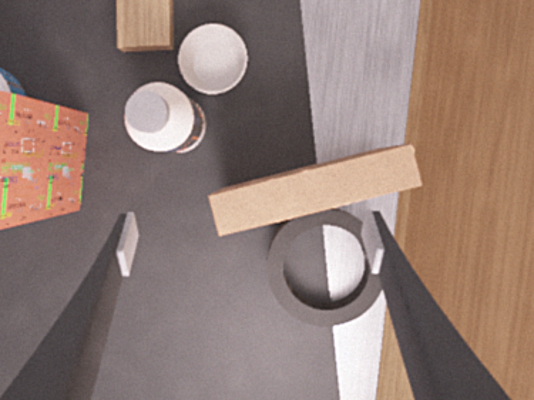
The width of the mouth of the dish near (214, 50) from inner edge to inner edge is 5.9 cm.
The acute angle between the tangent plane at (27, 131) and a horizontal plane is 90 deg.
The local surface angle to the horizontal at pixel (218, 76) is 0 deg.
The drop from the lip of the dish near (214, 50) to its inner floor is 2.5 cm.
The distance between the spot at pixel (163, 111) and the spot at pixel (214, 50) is 13.3 cm.
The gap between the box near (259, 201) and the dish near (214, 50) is 8.4 cm.
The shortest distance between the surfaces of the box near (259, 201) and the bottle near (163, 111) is 4.8 cm.
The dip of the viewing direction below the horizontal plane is 85 deg.
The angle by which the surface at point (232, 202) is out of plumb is 90 deg.
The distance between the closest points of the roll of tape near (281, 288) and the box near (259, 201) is 0.8 cm.
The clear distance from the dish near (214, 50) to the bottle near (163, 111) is 1.0 cm.
